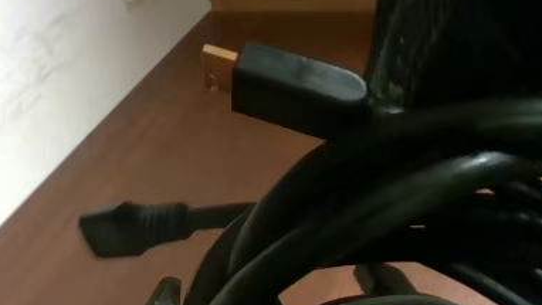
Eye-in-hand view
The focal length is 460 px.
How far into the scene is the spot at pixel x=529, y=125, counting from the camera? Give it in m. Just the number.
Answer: 0.07
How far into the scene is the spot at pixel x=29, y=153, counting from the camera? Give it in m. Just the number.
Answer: 0.67
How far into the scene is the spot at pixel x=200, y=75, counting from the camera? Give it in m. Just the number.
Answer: 0.84
